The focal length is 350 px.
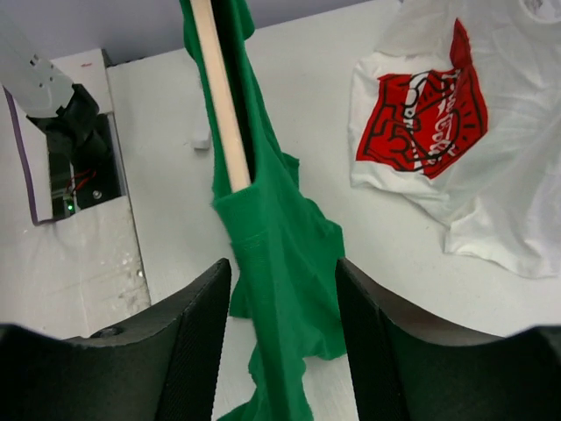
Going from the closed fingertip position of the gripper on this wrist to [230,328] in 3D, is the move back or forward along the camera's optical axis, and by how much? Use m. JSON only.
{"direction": "forward", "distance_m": 0.339}

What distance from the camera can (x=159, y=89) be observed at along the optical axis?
27.64 inches

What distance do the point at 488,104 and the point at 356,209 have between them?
0.783 ft

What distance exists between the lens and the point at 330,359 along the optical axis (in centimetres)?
46.3

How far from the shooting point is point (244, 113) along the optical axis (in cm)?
16.4

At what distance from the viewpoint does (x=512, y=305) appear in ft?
1.64

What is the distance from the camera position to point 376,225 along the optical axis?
22.04 inches

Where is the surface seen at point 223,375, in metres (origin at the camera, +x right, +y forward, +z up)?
(-0.085, 0.461, -0.215)

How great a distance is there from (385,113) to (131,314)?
55.4 centimetres

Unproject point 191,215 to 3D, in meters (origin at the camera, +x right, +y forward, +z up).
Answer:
(-0.159, 0.571, 0.001)

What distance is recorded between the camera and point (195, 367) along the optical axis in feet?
0.29

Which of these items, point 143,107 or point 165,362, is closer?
point 165,362

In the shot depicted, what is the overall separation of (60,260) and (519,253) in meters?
0.71

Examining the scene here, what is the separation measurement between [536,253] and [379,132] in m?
0.31

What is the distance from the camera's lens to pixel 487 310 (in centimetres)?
49.7

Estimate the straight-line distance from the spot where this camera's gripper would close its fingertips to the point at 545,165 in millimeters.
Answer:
406

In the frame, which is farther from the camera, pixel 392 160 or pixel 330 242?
pixel 392 160

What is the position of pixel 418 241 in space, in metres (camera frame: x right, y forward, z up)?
(0.208, 0.547, -0.041)

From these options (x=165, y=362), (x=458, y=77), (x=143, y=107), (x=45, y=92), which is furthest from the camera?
(x=143, y=107)

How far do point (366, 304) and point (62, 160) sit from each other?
691mm

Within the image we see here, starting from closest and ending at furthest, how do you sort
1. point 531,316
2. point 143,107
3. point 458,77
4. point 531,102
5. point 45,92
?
point 531,102, point 45,92, point 531,316, point 458,77, point 143,107

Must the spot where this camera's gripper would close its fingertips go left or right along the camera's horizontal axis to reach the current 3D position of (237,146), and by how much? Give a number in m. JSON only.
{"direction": "left", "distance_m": 0.019}

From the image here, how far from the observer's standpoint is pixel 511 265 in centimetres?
52.0

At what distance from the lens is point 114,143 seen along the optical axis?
2.097 feet

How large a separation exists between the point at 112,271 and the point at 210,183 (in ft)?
0.68

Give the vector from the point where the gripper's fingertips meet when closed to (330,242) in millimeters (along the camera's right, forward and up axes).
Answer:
(68, 384, -23)

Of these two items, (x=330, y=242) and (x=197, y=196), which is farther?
(x=197, y=196)
